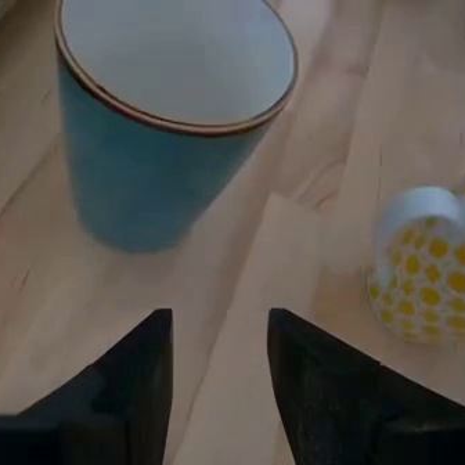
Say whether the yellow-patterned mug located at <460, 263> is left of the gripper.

No.

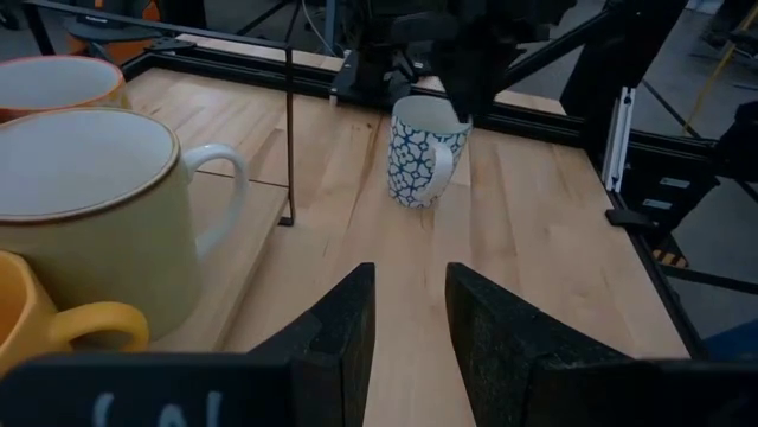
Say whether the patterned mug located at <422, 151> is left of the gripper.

No.

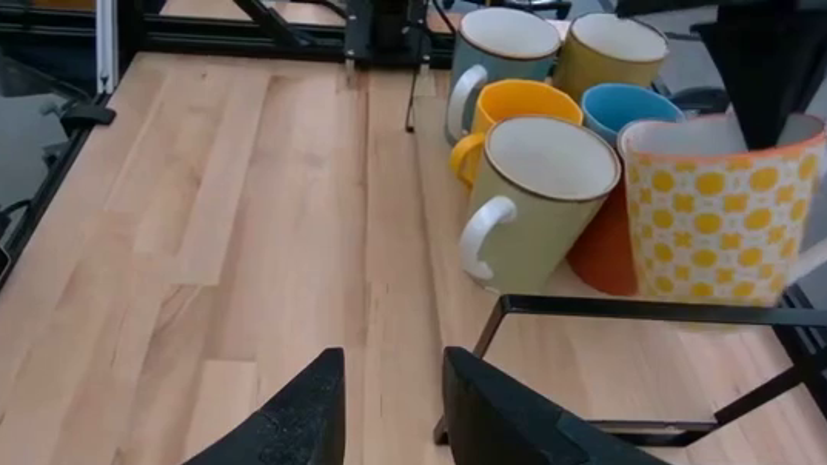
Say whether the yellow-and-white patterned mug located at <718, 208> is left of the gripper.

No.

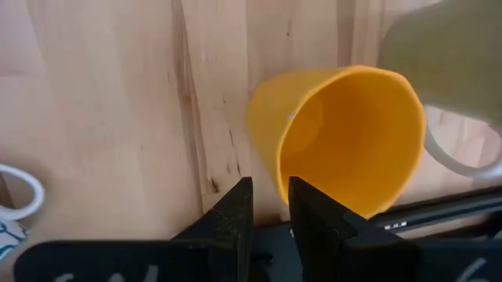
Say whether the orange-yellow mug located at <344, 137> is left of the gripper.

No.

